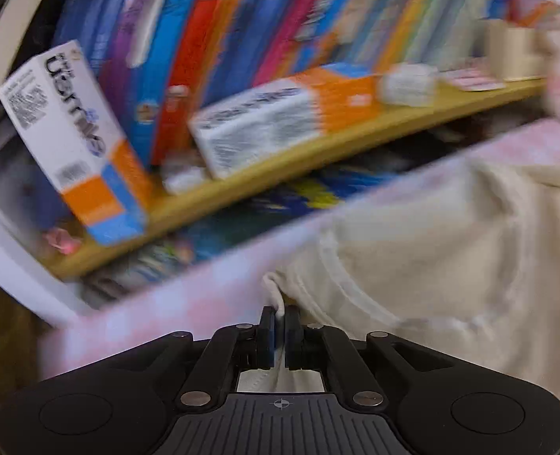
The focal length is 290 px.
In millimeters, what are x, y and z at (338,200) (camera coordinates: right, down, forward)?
(64, -30, 315)

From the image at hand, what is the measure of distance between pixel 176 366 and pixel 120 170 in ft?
0.518

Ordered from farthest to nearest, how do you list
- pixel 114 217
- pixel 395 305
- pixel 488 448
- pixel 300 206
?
pixel 300 206 > pixel 114 217 > pixel 395 305 > pixel 488 448

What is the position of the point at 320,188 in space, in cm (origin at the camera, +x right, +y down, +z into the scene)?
(4.6, -4.4, 33.1)

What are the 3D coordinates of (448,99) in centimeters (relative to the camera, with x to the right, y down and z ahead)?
(16.2, -12.6, 23.2)

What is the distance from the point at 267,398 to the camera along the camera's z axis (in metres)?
0.060

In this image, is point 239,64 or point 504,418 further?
point 239,64

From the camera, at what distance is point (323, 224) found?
0.211 m

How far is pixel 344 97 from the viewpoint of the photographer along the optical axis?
0.682 feet

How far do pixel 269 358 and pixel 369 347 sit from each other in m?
0.036

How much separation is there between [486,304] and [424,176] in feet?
0.401

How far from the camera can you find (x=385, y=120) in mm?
222

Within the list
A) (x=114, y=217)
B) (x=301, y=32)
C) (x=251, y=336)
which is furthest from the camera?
(x=301, y=32)

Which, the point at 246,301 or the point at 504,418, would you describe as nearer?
the point at 504,418

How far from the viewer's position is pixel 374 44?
0.778 ft

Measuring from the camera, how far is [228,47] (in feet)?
0.673

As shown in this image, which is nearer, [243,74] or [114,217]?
[114,217]

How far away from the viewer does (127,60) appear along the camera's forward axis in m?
0.181

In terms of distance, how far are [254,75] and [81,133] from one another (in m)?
0.146

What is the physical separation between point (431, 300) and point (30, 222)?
32.6cm

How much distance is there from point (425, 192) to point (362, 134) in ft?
0.218

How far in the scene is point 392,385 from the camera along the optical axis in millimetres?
66

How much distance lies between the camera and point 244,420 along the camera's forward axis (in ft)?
0.172
